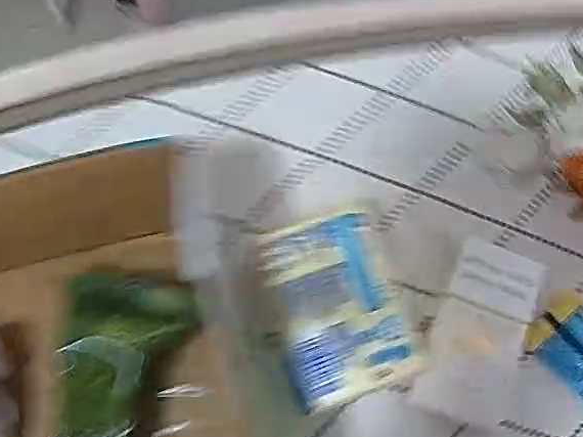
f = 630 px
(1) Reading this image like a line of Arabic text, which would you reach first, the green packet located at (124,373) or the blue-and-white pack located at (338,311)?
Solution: The blue-and-white pack.
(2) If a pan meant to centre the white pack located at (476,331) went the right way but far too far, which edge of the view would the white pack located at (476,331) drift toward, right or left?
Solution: Left.
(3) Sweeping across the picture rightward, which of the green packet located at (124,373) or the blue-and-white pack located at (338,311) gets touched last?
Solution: The blue-and-white pack.
